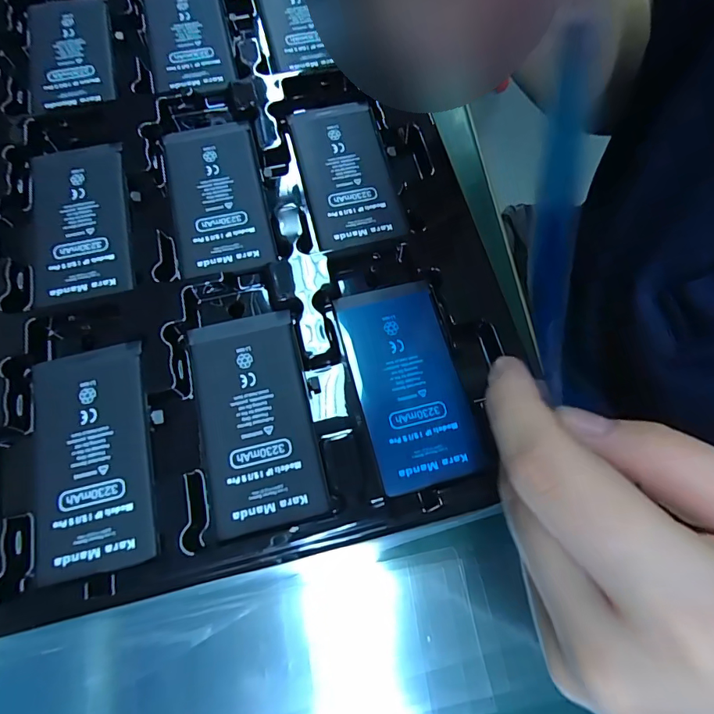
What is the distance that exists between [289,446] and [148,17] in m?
0.268

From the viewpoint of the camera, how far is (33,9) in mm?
254

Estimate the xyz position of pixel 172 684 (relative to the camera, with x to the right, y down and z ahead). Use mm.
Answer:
(-85, 151, 208)

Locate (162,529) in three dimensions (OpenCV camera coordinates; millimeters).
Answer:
(-68, 60, 158)

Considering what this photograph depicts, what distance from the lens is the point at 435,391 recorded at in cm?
18.4

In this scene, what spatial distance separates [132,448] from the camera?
0.174 metres

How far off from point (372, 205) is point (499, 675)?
0.230 metres

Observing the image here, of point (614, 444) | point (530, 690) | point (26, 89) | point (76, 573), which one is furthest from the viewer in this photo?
point (26, 89)

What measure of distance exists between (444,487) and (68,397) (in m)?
0.153

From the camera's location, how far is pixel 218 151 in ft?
0.727

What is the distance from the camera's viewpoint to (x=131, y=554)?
16.1 cm

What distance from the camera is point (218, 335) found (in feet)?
0.624

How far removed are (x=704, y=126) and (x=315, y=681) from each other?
291 millimetres

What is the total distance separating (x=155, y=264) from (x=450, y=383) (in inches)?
5.35

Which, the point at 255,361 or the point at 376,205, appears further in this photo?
the point at 376,205

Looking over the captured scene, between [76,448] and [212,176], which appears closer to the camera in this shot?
[76,448]

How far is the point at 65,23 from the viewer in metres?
0.247

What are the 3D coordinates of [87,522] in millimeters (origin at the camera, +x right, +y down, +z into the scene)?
(-98, 60, 164)

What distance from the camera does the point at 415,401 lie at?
18.2 cm

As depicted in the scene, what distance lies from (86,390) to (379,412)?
0.386ft

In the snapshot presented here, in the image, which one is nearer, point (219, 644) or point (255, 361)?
point (255, 361)

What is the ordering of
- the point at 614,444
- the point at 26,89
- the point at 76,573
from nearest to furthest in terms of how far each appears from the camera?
the point at 614,444 < the point at 76,573 < the point at 26,89

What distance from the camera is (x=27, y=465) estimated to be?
0.176 meters
